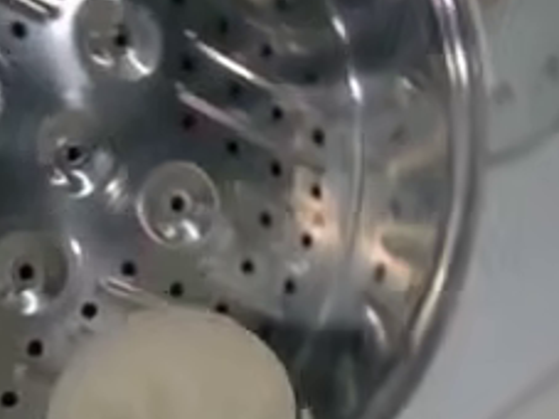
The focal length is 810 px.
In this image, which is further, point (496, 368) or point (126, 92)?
point (496, 368)

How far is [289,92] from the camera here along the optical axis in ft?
1.238

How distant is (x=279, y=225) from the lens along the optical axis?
14.42 inches

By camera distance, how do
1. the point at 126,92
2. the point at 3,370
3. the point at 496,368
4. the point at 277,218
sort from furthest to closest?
1. the point at 496,368
2. the point at 277,218
3. the point at 126,92
4. the point at 3,370

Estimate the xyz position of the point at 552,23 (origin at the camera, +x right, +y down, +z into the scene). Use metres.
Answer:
(0.202, -0.138, 0.674)

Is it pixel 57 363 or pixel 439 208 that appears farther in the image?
pixel 439 208

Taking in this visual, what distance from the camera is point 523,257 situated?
67.3 centimetres

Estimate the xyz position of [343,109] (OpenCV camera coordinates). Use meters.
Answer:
(0.027, -0.045, 0.391)

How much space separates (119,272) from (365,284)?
10.7 cm

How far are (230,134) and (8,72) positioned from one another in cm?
9.9

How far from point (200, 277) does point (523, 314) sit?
1.309 ft

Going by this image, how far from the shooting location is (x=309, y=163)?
0.379 metres

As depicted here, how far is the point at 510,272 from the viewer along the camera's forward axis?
66.7 cm

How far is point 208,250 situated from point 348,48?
0.387 feet

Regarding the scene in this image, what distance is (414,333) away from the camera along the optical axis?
33.6 cm

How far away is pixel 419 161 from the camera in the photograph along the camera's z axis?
36.2 cm

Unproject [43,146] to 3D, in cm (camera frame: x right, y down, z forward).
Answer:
(-9.4, -2.5, 31.6)

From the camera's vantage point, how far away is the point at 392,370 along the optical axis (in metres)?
0.331

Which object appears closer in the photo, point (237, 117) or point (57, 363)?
point (57, 363)

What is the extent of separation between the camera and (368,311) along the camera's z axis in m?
0.353

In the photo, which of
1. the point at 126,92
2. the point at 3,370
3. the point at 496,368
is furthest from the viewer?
the point at 496,368

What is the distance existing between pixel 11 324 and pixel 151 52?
0.414ft

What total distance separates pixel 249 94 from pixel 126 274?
9.7 cm
